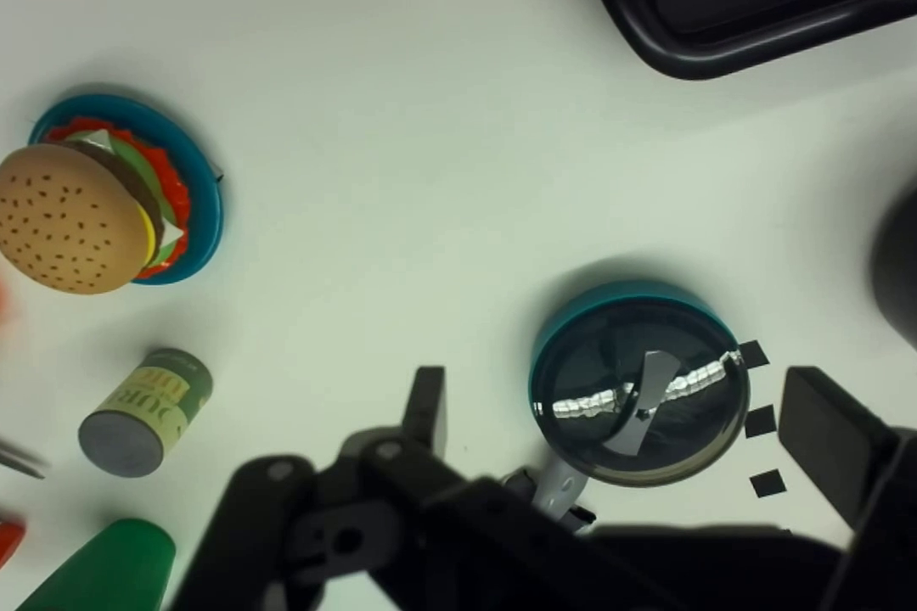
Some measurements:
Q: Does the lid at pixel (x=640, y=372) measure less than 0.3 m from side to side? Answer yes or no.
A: yes
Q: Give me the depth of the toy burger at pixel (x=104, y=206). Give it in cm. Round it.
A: about 26 cm
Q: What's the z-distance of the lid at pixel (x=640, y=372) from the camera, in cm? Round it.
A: about 32 cm
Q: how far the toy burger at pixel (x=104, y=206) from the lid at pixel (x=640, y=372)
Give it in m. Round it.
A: about 0.26 m
